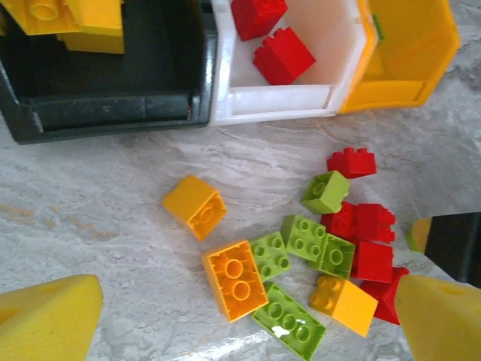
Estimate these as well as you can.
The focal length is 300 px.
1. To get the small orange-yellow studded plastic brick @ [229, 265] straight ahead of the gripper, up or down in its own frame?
down
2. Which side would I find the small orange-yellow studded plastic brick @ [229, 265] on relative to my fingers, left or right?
left
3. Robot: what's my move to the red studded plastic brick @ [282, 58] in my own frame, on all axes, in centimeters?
2.9 right / 5.8 up / 19.9 forward
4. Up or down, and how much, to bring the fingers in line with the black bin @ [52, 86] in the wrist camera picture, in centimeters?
4.3 up
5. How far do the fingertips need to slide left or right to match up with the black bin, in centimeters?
13.8 left
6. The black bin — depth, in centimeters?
20.5
